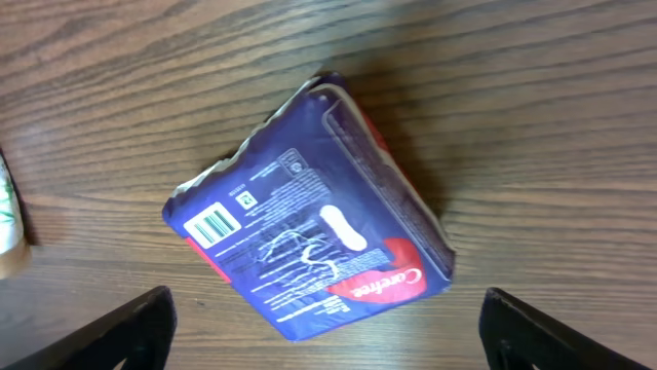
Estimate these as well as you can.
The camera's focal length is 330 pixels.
1. How far back from the lens is the spot at (508, 322) in inches? Digits only.
3
2. By what amount is the spot at (42, 295) deeper than the spot at (403, 310) in inches? Digits only.
4
3. the depth at the spot at (469, 111) in inches? Digits only.
7
4. What is the distance between the camera and the spot at (142, 169) in inches? Digits only.
9
5. what is distance of the spot at (165, 149) to the camera
In inches, please. Digits only.
9
6. At what distance from the camera does the spot at (398, 19) appear in inches? Digits only.
6
